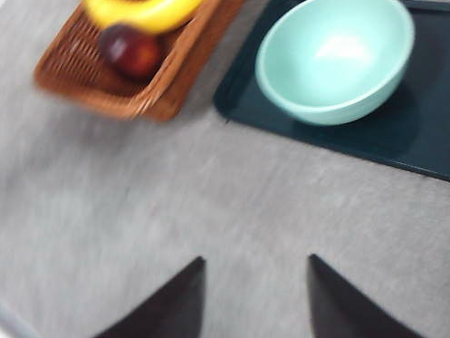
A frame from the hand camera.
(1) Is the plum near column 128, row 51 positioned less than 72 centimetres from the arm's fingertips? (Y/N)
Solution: Y
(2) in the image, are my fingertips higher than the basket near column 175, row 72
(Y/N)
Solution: N
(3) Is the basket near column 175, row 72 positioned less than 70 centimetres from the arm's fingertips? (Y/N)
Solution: Y
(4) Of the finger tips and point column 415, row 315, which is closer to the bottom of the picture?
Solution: point column 415, row 315
